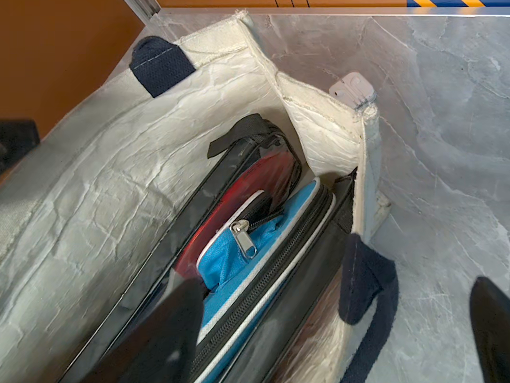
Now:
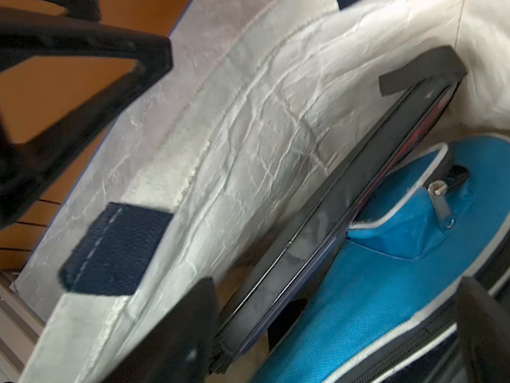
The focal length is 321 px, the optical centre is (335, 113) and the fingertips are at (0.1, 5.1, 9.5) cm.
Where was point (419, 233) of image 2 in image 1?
[223, 265]
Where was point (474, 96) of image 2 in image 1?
[302, 149]
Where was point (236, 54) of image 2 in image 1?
[53, 140]
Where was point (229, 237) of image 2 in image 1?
[64, 299]
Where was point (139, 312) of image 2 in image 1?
out of view
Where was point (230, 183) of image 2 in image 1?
[60, 248]
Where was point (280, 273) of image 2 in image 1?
[112, 324]
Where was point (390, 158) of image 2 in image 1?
[212, 207]
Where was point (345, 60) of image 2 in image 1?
[176, 133]
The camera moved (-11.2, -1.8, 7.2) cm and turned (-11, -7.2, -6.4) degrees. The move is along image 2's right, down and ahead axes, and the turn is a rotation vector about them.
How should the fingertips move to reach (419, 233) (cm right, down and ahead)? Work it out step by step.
Match in image 1: (223, 265)
Lens distortion: small
Without the rotation = (223, 265) rotated by (11, 7.2, 6.4) degrees = (261, 182)
Shift in x = 261 − 419 = -158 px
Pixels from centre = 261 − 335 = -74 px
Depth = (focal length × move right − pixels from centre × move ahead) / shift = (321 × (-11.2) − (-74) × 7.2) / (-158) = (-3595.2 − (-532.8)) / (-158) = -3062.4 / (-158) = 19.4 cm
Right of the camera ≈ 5.1 cm
Down from the camera ≈ 6.8 cm
From the fingertips = (right, down, depth) − fingertips = (5.1, 6.8, 19.4) − (0.1, 5.1, 9.5) = (5.0, 1.7, 9.9) cm
Would the fingertips close on that exact spot? no
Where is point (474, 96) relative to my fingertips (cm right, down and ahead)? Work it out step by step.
Match in image 1: (302, 149)
Lens distortion: small
Without the rotation = (302, 149) rotated by (11, 7.2, 6.4) degrees = (342, 86)
Shift in x = 342 − 474 = -132 px
Pixels from centre = 342 − 335 = 7 px
Depth = (focal length × move right − pixels from centre × move ahead) / shift = (321 × (-11.2) − 7 × 7.2) / (-132) = (-3595.2 − 50.4) / (-132) = -3645.6 / (-132) = 27.6 cm
Right of the camera ≈ 12.0 cm
Down from the camera ≈ -1.3 cm
From the fingertips = (right, down, depth) − fingertips = (12.0, -1.3, 27.6) − (0.1, 5.1, 9.5) = (11.9, -6.4, 18.1) cm
Would the fingertips close on that exact spot? no
